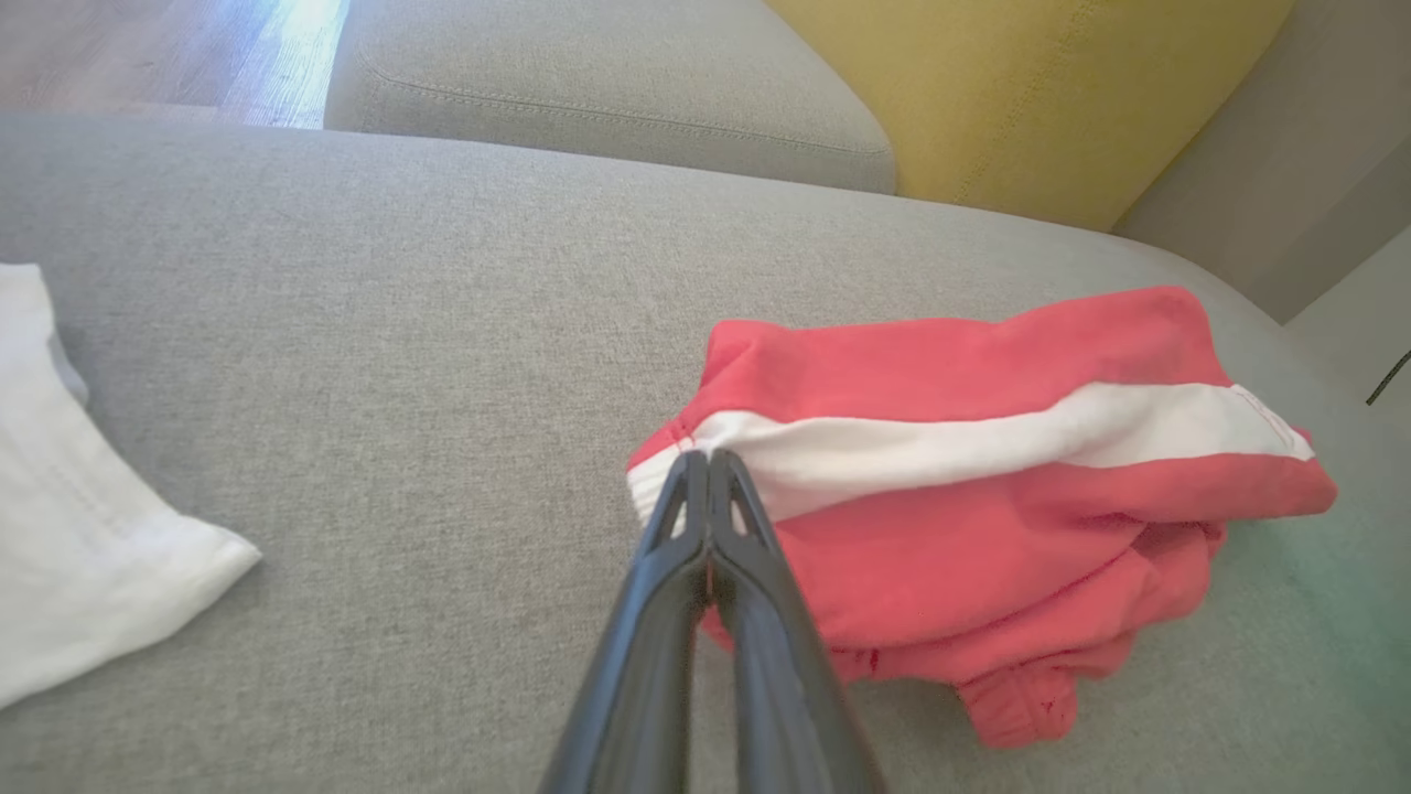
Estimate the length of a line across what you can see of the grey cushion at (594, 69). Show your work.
Physical size ≈ 52.7 cm
Edges: (341, 40), (859, 100)
Apparent size = √((859 - 341)² + (100 - 40)²) = 521 px
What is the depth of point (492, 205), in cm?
25.2
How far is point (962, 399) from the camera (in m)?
0.159
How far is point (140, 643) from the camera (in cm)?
11.2
